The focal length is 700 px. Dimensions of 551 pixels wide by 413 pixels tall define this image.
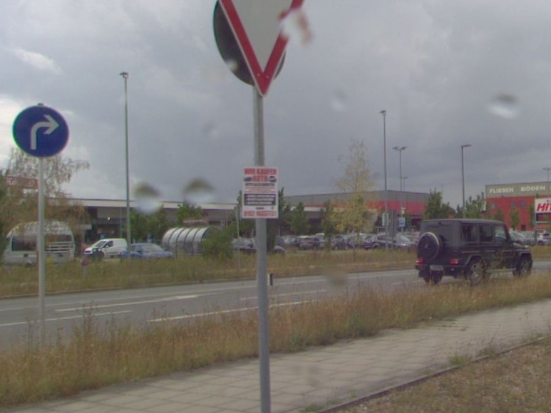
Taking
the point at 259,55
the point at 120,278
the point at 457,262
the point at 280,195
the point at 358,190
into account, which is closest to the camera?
the point at 259,55

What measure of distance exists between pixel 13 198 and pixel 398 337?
24.3m

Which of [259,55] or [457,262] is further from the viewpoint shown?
[457,262]

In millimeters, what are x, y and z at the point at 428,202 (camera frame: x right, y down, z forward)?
(12033, -294, 53713)

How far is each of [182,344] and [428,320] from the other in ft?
13.9

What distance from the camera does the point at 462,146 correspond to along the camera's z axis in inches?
1767

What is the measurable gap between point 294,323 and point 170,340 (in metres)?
1.85

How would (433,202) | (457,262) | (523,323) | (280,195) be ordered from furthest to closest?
(433,202) > (280,195) > (457,262) > (523,323)

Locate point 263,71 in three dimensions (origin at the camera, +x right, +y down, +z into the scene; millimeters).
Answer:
(-57, -782, 4280)

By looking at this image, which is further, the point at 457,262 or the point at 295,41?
the point at 457,262

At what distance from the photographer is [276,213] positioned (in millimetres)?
45039

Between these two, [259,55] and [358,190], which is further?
[358,190]

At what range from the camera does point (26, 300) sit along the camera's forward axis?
2031cm

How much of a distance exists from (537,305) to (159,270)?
16.7 metres

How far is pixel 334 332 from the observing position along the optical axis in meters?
9.80

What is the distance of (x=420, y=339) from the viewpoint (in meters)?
9.44

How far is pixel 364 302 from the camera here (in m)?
12.5

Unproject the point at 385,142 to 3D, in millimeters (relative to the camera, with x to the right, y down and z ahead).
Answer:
(8283, -4593, 51668)

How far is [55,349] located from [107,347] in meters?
0.66

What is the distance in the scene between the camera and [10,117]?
28.0ft

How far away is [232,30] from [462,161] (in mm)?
42833

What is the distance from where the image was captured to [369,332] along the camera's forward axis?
10.00 meters

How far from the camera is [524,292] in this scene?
1484 centimetres
